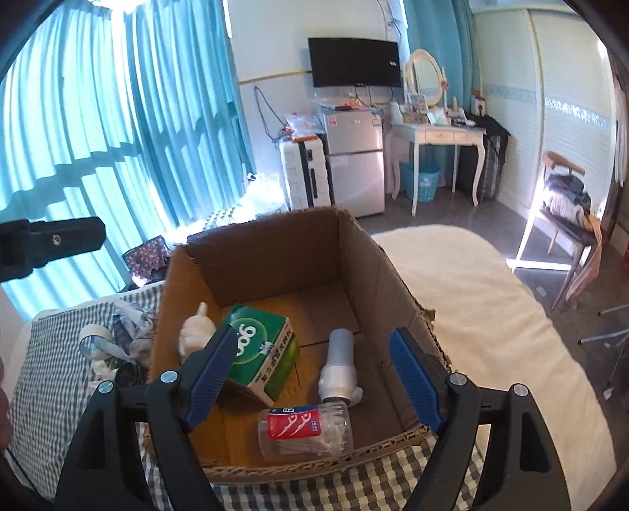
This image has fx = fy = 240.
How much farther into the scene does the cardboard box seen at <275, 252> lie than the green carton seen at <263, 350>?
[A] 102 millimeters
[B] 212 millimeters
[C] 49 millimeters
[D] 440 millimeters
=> [A]
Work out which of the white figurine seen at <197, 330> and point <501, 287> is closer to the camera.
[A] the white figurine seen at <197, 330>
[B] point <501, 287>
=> [A]
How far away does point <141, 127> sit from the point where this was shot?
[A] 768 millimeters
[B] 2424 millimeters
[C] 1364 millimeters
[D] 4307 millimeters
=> [C]
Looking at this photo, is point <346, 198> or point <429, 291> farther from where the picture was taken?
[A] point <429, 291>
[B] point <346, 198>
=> [B]
